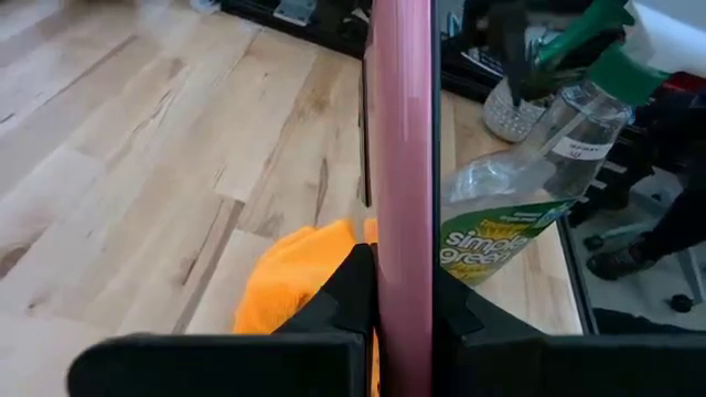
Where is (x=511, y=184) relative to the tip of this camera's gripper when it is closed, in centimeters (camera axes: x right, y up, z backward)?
(7.7, 2.9, -9.0)

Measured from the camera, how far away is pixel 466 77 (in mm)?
586

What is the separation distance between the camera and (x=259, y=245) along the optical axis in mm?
321

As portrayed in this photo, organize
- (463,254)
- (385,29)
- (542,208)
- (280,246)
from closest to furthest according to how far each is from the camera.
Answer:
(385,29)
(542,208)
(463,254)
(280,246)

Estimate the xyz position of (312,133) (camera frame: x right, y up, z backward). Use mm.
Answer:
(-52, 82, -426)

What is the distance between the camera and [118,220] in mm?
298

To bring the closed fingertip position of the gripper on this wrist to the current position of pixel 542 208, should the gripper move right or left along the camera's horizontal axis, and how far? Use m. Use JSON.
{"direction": "right", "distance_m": 0.096}

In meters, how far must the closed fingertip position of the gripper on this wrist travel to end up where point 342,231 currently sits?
0.18

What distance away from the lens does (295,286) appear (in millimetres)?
250

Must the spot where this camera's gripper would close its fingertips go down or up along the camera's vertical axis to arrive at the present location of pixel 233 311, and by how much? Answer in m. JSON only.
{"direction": "down", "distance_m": 0.067}

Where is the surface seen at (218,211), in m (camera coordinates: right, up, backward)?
(-0.127, -0.008, -0.330)

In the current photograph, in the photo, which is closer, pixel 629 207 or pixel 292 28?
pixel 292 28

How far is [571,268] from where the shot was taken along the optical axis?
0.41m

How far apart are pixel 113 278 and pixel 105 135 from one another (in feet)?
0.51

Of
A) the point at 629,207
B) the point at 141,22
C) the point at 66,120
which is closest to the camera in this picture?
the point at 66,120

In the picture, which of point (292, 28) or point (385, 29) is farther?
point (292, 28)

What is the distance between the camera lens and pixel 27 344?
0.757ft

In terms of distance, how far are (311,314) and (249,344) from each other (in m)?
0.03

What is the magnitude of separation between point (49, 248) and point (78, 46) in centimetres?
26.7

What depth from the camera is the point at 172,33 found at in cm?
46.5

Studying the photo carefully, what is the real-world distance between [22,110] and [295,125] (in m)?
0.26

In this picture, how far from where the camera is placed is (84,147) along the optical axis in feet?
1.08

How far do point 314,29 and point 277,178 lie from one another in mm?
284

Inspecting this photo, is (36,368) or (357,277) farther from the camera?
(36,368)

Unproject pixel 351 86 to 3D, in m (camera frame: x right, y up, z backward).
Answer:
(-0.007, 0.164, -0.505)

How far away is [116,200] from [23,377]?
0.14 metres

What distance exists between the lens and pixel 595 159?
7.29 inches
